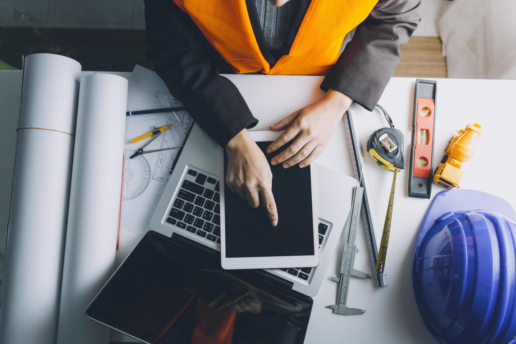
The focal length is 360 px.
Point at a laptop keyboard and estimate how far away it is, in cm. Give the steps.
Location: (207, 214)
Edges: (177, 195), (313, 268)
Size in pixels = sqrt((313 - 177)^2 + (268 - 195)^2) = 154 px
Physical size: about 27.2 cm
Depth = focal length * physical size / size in pixels = 360 * 27.2 / 154 = 63.6 cm
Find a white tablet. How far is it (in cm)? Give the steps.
Location: (256, 224)
Edges: (262, 268), (280, 132)
Size in pixels = sqrt((280 - 262)^2 + (268 - 132)^2) = 137 px
Physical size: about 23.4 cm
Depth = focal length * physical size / size in pixels = 360 * 23.4 / 137 = 61.5 cm
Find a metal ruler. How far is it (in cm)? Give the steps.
Location: (365, 201)
Edges: (348, 110), (379, 286)
Size in pixels = sqrt((379 - 348)^2 + (286 - 110)^2) = 179 px
Physical size: about 32.6 cm
Depth = focal length * physical size / size in pixels = 360 * 32.6 / 179 = 65.6 cm
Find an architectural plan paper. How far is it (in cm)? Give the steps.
Location: (149, 164)
Edges: (139, 232), (156, 74)
Size in pixels = sqrt((156 - 139)^2 + (232 - 74)^2) = 159 px
Physical size: about 29.6 cm
Depth = focal length * physical size / size in pixels = 360 * 29.6 / 159 = 67.0 cm
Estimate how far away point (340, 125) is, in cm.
68.9
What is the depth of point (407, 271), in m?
0.652
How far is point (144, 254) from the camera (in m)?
0.608
